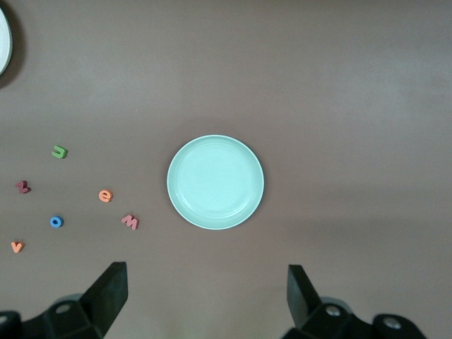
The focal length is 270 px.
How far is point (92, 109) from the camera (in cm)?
56.7
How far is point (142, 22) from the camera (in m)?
0.535
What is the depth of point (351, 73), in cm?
54.1
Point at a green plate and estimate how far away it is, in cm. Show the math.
Position in the image: (215, 181)
Endpoints: (167, 182), (264, 182)
Size in pixels = 264 − 167 = 97 px
Real size ≈ 20.0 cm
Distance = focal length × real size / size in pixels = 270 × 20.0 / 97 = 55.7 cm
